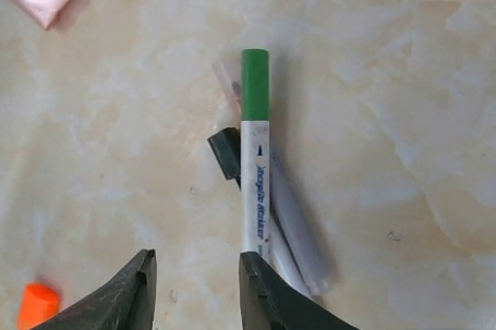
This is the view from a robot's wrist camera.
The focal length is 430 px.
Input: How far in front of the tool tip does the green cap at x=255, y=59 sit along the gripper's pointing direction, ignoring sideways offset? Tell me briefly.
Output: 3.2 inches in the pointing direction.
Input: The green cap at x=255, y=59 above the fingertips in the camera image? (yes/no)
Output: Yes.
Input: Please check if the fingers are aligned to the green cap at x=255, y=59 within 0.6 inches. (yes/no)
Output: no
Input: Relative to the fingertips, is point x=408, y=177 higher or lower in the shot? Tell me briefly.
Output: Point x=408, y=177 is higher in the shot.
